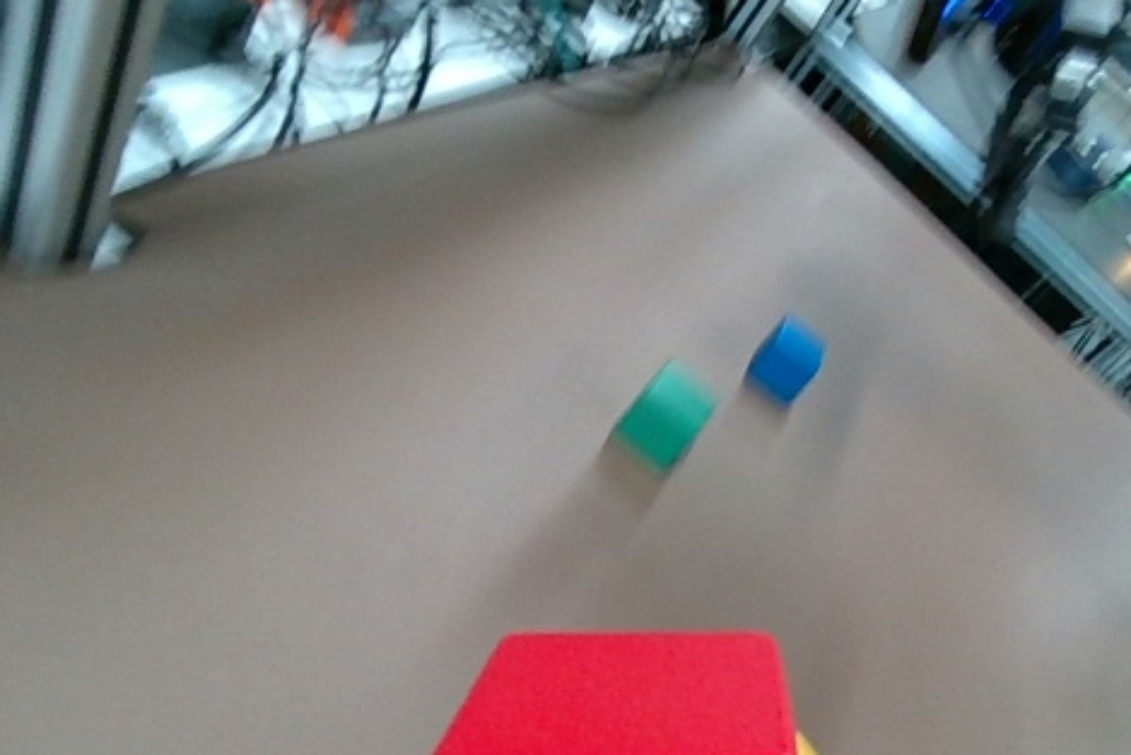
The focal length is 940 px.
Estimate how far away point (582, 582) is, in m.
0.58
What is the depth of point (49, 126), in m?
0.42
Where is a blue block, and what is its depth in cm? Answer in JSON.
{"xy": [789, 355], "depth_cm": 84.7}
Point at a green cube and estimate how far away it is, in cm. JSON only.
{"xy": [661, 423], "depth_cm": 68.4}
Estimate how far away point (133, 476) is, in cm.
44.9
